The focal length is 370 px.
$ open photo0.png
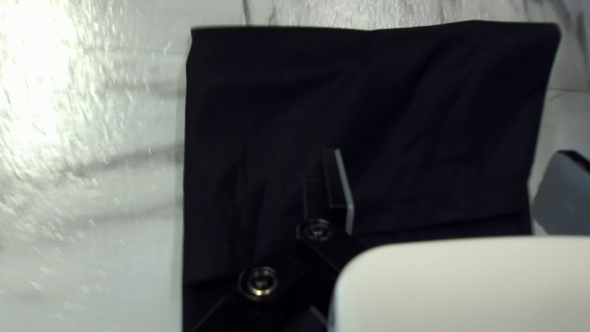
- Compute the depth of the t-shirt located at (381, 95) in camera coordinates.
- 0.259 m
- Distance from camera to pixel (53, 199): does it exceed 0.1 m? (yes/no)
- yes
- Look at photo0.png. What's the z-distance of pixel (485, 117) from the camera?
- 0.269 m
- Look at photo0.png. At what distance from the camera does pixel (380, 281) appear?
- 0.074 m
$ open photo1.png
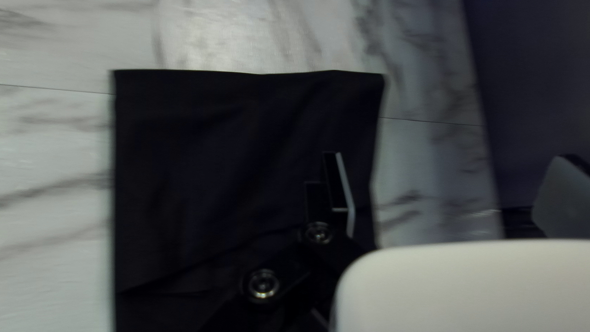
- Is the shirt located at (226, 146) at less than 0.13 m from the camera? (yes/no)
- no
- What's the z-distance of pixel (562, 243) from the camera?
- 0.083 m
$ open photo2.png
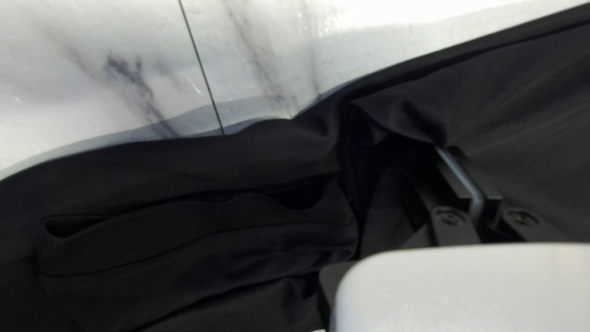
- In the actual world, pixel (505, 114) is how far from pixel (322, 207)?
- 0.099 m
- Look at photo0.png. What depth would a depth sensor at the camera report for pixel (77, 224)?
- 0.238 m
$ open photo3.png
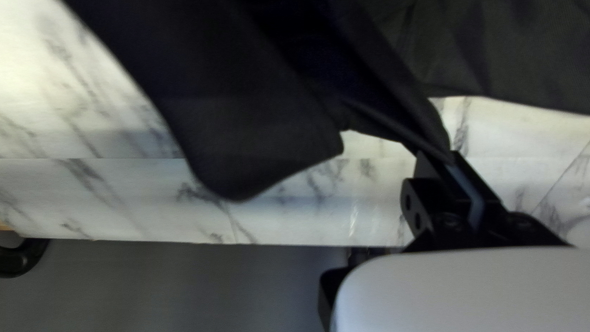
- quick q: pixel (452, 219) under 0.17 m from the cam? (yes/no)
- yes
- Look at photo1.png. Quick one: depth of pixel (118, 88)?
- 0.286 m
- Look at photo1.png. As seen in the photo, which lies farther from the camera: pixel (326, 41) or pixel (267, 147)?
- pixel (326, 41)
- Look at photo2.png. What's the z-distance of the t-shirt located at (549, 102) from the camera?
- 0.183 m
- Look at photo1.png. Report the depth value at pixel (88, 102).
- 0.285 m
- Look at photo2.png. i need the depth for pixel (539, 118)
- 0.186 m
